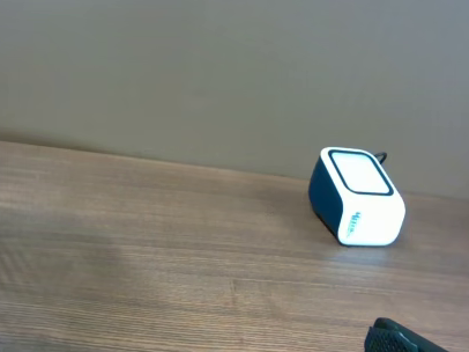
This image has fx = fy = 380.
Query: How deep is the white barcode scanner relative to the fingertips, in the gripper's pointing direction? Reply in plain English.
Result: Roughly 342 millimetres.
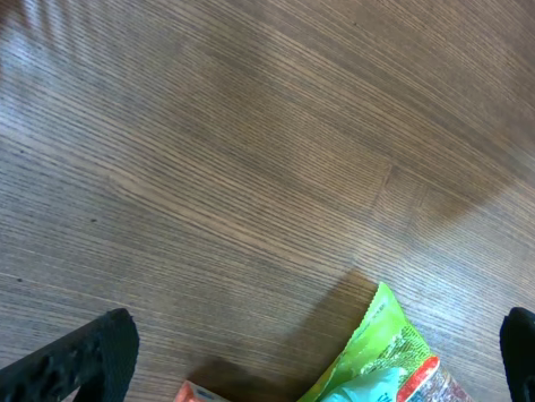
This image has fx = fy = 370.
Query: How deep is the green packet relative to the fingertips, in the gripper's pointing direction? Reply in plain English.
Result: Roughly 120 millimetres.
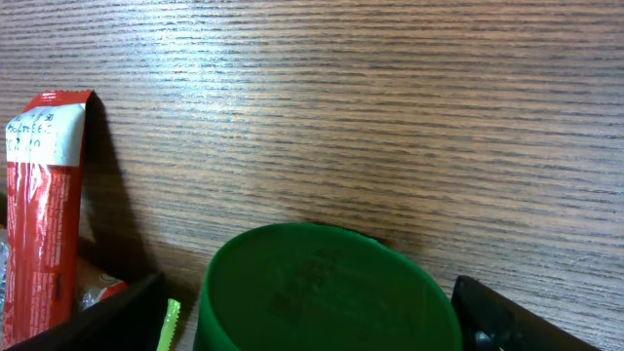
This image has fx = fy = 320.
Query: How deep is the red stick pack relative to the fingertips, in the gripper's pointing direction? Reply in plain English.
Result: Roughly 42 millimetres.
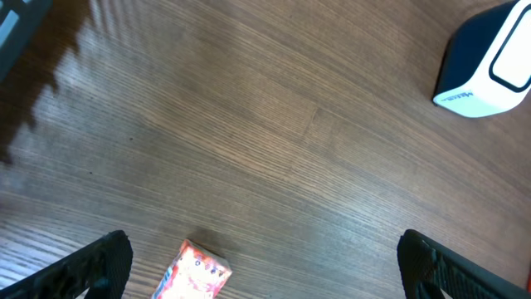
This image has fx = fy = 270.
Query: How deep is the white barcode scanner relative to the fingertips, in the gripper's pointing direction? Reply in plain English.
Result: Roughly 242 millimetres.
